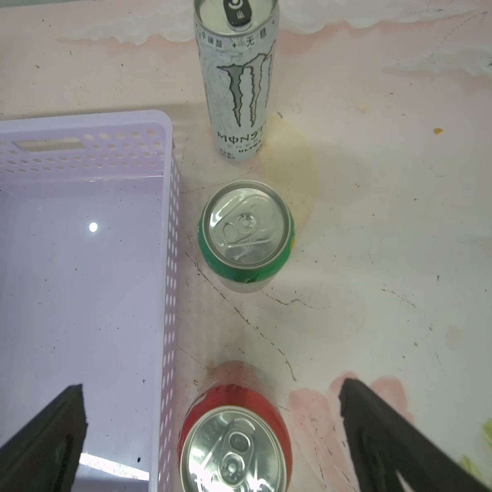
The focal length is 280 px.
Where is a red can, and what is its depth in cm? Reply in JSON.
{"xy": [235, 443], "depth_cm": 14.5}
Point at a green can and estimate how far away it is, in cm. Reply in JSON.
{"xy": [246, 226], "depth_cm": 17.2}
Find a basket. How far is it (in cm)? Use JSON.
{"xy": [19, 296], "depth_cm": 29.7}
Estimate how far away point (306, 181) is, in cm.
29.5
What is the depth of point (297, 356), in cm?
25.6
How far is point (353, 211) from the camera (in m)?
0.282
